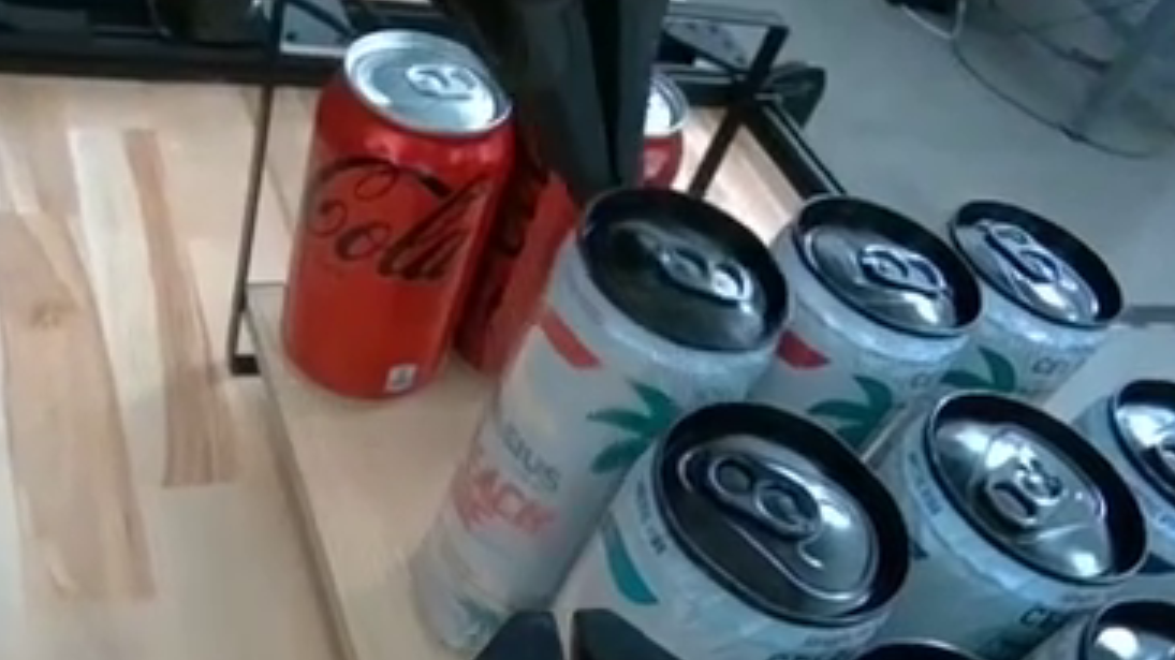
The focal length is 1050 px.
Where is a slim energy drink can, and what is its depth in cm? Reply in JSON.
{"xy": [886, 297], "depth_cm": 26.6}
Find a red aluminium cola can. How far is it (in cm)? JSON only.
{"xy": [413, 140], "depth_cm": 31.1}
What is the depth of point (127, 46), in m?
0.56
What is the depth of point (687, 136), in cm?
69.1
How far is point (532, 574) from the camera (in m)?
0.31
